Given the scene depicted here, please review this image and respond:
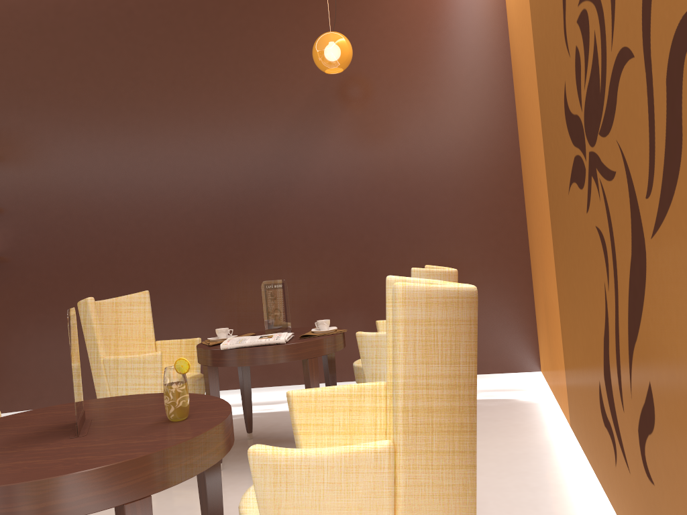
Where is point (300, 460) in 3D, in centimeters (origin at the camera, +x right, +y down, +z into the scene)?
(-9, 43, 127)

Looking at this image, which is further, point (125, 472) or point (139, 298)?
point (139, 298)

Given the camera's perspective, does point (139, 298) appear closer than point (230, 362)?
No

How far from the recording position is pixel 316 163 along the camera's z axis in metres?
4.97

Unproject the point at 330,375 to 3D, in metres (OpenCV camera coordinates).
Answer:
(-0.08, 0.75, 3.75)

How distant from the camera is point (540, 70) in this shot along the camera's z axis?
3.00 metres

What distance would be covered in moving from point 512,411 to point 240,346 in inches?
75.9

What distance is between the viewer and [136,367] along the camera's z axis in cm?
328

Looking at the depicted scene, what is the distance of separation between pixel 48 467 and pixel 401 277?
3.63 ft

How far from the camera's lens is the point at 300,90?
16.4 feet

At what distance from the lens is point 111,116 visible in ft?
16.7

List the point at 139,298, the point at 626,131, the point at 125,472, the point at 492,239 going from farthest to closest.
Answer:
the point at 492,239
the point at 139,298
the point at 626,131
the point at 125,472

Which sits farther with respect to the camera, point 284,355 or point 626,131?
point 284,355

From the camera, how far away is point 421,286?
50.0 inches

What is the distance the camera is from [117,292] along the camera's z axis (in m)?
5.06

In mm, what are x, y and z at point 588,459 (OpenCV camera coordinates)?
(1081, 889, 2623)

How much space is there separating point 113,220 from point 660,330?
181 inches

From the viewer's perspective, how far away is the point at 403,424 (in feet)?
4.16

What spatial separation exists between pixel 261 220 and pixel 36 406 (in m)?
2.44

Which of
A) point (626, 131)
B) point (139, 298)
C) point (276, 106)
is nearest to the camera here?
point (626, 131)

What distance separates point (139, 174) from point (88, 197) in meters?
0.47

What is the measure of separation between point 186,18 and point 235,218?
5.79 ft

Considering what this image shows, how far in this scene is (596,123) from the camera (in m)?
1.83
